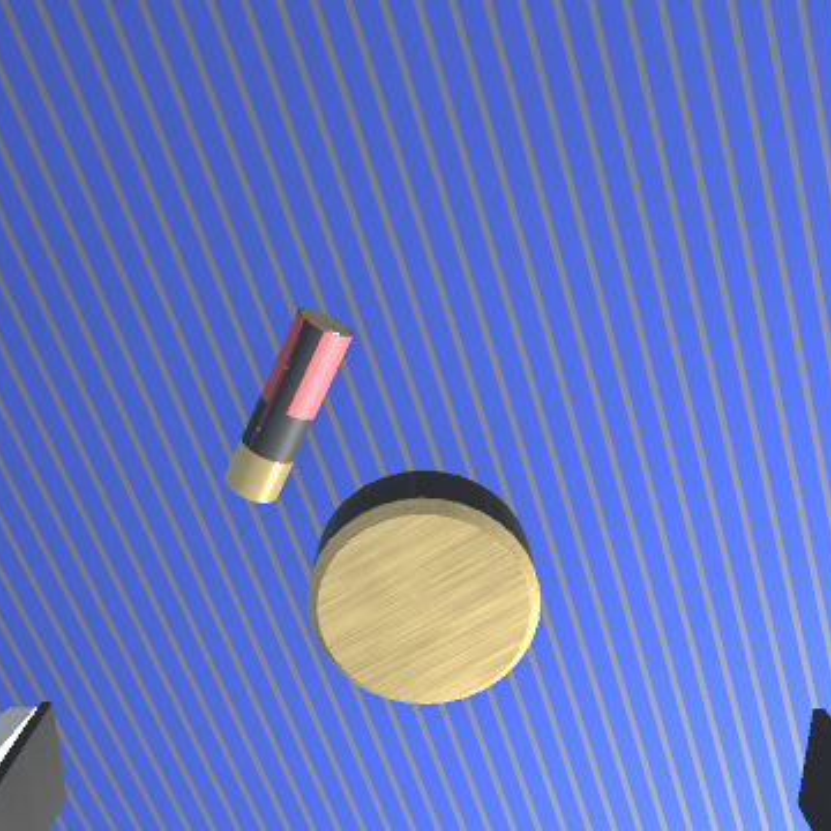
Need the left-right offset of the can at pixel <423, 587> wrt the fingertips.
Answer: left 0.002 metres
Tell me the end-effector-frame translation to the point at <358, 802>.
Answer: left 0.031 metres, down 0.198 metres, forward 0.209 metres
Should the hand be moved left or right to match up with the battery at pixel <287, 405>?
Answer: left
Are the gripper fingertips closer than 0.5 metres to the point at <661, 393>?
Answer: yes
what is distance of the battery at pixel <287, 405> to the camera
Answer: 0.308 metres
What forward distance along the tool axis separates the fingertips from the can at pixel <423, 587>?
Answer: 0.174 metres
